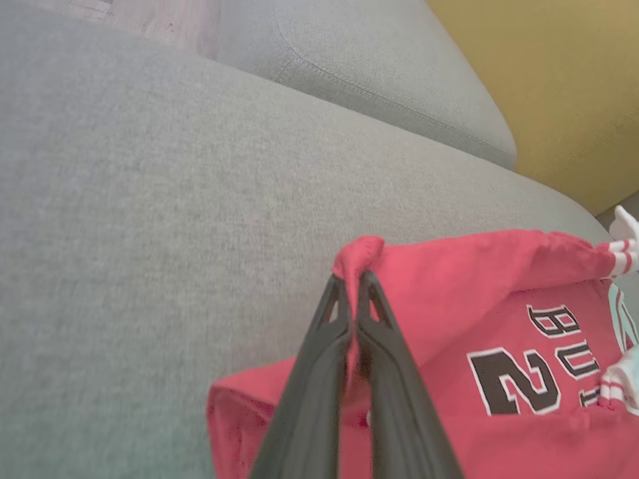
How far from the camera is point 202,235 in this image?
0.16 meters

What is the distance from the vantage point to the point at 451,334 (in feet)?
0.49

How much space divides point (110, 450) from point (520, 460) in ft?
0.62

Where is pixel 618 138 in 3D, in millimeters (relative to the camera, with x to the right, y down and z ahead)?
(571, -196, 565)

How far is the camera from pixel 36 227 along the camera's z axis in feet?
0.45

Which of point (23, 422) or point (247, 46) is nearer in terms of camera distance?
point (23, 422)

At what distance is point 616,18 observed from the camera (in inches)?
22.36

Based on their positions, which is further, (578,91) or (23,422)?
(578,91)

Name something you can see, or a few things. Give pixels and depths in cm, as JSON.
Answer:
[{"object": "grey cushion", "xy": [93, 233], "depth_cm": 14.3}]

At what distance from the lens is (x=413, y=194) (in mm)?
265

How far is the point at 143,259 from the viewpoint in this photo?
0.476 ft

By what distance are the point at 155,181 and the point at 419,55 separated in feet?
1.85

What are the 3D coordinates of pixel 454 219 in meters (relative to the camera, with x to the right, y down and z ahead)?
(0.115, -0.017, 0.269)

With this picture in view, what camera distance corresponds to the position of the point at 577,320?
10.07 inches

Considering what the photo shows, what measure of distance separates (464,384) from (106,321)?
17.5 centimetres

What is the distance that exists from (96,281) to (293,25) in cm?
45.5

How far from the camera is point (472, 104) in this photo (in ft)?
1.96
